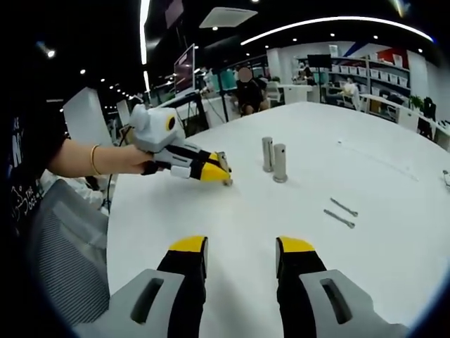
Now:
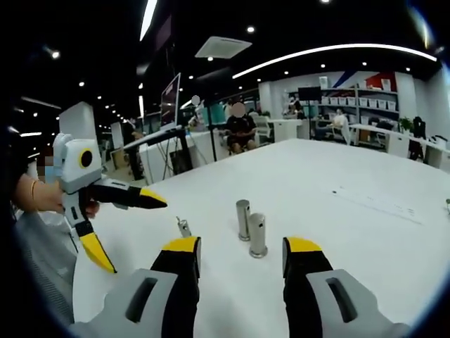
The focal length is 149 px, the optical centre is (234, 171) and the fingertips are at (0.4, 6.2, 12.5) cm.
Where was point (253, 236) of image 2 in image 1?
[276, 164]
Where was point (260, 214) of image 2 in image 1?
[281, 144]
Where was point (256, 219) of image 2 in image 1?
[279, 146]
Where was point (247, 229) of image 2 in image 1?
[270, 163]
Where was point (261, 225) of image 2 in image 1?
[283, 151]
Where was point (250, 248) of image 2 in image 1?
[274, 175]
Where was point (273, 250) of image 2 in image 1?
[292, 179]
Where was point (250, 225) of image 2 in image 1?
[273, 156]
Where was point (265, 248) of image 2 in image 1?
[286, 176]
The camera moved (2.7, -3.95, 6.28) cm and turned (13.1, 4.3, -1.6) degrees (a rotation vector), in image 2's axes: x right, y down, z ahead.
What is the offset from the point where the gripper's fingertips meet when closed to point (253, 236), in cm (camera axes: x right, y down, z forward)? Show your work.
Same point in image 1: (276, 164)
Lens distortion: too large to triangulate
Depth by eye ≈ 17.0 cm
Right of the camera ≈ 2.3 cm
Down from the camera ≈ 8.0 cm
Offset = (right, down, depth) − fingertips = (2.3, 8.0, 17.0) − (0.4, 6.2, 12.5) = (1.9, 1.8, 4.5) cm
Between the fingers? no
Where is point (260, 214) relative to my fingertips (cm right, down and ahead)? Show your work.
Same point in image 1: (281, 144)
Lens distortion: too large to triangulate
Depth by eye ≈ 17.1 cm
Right of the camera ≈ 3.1 cm
Down from the camera ≈ 5.1 cm
Offset = (right, down, depth) − fingertips = (3.1, 5.1, 17.1) − (0.4, 6.2, 12.5) = (2.7, -1.1, 4.6) cm
Between the fingers? no
